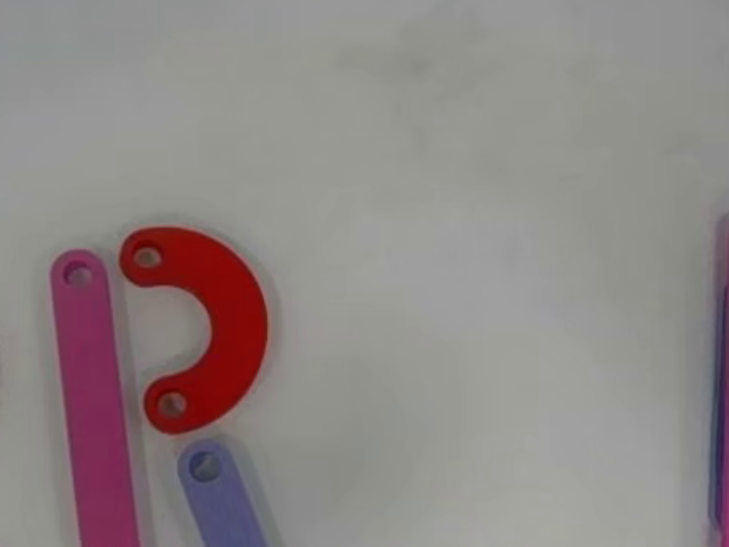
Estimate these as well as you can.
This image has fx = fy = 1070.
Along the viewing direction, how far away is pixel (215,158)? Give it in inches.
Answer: around 14.7 inches
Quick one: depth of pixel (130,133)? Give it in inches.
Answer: around 14.8 inches
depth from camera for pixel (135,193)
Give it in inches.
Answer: around 14.5 inches
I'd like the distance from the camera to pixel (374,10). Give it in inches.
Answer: around 15.7 inches
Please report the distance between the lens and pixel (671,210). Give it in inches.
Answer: around 15.0 inches
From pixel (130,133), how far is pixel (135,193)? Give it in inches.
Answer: around 0.9 inches
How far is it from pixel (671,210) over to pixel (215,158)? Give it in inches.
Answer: around 6.3 inches
